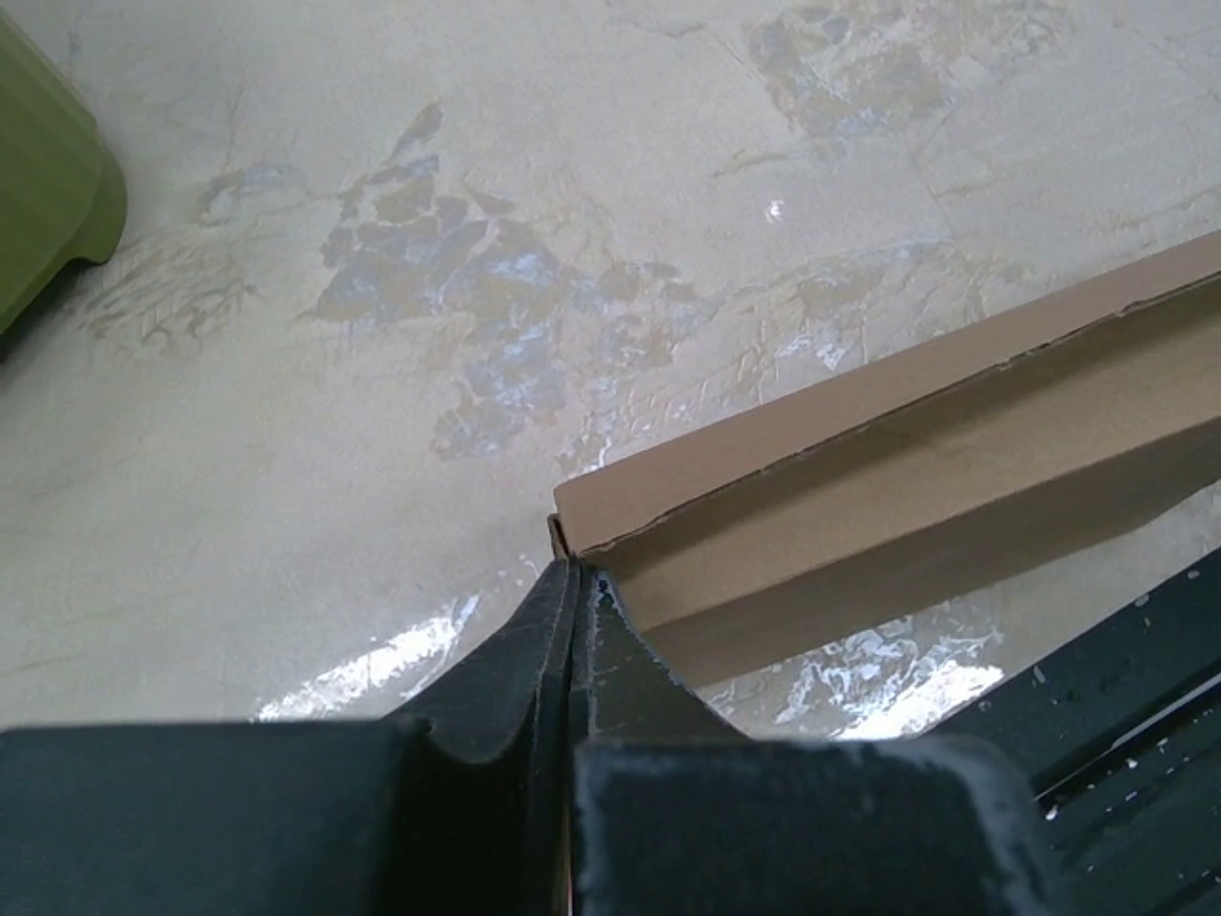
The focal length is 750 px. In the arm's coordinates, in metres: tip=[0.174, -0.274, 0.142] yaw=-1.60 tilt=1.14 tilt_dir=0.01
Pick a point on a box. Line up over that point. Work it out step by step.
Box: pixel (1033, 434)
Going straight down, the gripper lands at: (621, 635)
Offset right in the picture: about 0.092 m
Offset up in the picture: about 0.030 m
Picture right, in the arm's axes = (cos(yaw), sin(yaw)) = (cos(-1.60), sin(-1.60)) = (-0.029, -1.000)
Picture up, in the arm's axes = (-sin(yaw), cos(yaw)) = (1.000, -0.029)
Move = offset right * picture right + offset up * picture up = 0.092 * (-0.029, -1.000) + 0.030 * (1.000, -0.029) = (0.027, -0.093) m
Target = tip + move = (0.174, -0.274) + (0.027, -0.093) = (0.201, -0.367) m
Length of the move = sqrt(0.027^2 + (-0.093)^2) = 0.097 m
Lined up before the move (within 0.02 m)? 0.097 >= 0.02, so no
